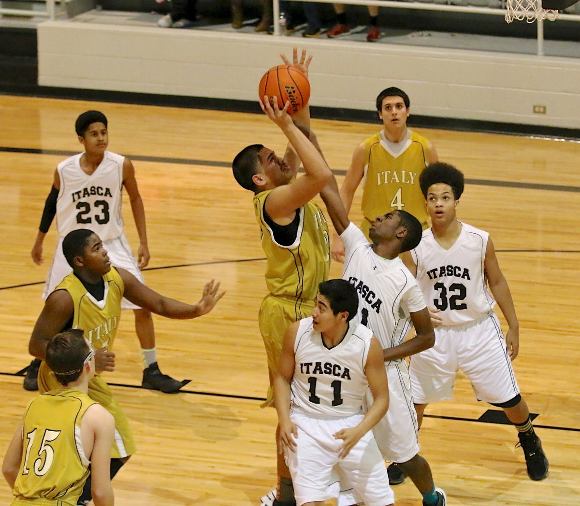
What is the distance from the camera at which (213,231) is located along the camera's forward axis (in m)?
17.6

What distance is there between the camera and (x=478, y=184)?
66.7ft

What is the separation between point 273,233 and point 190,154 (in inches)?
564

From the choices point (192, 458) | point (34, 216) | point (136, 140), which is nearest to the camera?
point (192, 458)

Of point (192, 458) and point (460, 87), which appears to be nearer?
point (192, 458)

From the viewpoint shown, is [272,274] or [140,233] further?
[140,233]

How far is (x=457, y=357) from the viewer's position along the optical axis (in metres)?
9.34

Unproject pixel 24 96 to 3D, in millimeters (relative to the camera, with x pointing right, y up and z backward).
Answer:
(-4040, 2386, -28219)

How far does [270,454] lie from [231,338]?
123 inches

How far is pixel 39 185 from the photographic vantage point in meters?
19.9

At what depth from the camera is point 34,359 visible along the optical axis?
1217 centimetres

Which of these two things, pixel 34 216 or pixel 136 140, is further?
pixel 136 140

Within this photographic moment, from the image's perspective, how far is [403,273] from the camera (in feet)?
26.7

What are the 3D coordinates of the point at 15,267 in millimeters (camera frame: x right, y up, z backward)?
(-2332, -125, -15742)

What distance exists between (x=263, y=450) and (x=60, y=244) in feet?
7.95

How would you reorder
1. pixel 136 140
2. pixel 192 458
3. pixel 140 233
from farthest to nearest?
1. pixel 136 140
2. pixel 140 233
3. pixel 192 458

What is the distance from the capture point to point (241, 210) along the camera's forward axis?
18906mm

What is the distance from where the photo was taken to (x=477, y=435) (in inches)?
420

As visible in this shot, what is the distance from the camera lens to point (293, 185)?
7.88 metres

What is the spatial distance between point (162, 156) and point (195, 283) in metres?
7.40

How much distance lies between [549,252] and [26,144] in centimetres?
871

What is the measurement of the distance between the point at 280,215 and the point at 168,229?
31.8 feet

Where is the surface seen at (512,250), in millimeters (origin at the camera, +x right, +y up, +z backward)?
(1987, 19, -16594)
